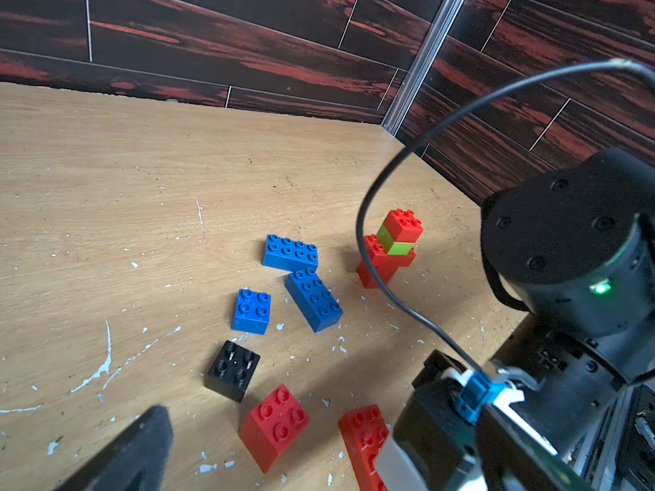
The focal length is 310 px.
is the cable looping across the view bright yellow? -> No, the looping cable is black.
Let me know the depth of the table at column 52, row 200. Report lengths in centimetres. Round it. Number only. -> 30
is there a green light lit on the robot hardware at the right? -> Yes, it's lit
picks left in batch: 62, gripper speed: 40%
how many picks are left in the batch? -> 62 picks
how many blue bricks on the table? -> Three
